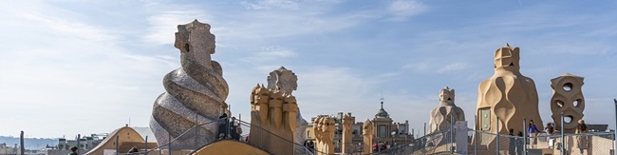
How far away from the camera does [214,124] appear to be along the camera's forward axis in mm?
18752

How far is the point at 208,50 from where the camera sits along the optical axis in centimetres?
2043

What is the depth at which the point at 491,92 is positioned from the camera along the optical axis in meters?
26.5

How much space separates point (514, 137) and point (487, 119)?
44.6 feet

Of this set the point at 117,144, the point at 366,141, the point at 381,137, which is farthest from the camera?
the point at 381,137

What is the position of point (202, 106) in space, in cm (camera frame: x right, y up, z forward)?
(-311, -87, 1955)

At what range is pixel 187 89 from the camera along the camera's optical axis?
64.0 ft

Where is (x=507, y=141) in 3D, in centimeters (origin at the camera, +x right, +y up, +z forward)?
(476, -152, 1543)

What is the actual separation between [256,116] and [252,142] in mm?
1001

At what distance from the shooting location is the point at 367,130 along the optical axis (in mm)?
31321

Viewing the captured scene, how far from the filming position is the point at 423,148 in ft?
62.7

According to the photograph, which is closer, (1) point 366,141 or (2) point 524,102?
(2) point 524,102

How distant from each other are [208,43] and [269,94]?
2499mm

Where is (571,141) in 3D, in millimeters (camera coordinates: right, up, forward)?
(7872, -1901, 19122)

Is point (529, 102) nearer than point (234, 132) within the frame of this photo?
No

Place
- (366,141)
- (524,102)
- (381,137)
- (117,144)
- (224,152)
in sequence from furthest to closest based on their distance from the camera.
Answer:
(381,137), (366,141), (524,102), (224,152), (117,144)

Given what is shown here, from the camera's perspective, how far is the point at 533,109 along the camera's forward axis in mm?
26320

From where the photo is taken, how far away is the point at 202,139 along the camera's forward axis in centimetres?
1908

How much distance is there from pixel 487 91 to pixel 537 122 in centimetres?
239

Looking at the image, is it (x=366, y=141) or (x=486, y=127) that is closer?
(x=486, y=127)

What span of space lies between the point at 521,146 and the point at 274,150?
7563 mm

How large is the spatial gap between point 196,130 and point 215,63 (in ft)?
9.36

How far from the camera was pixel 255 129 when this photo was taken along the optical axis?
62.1ft
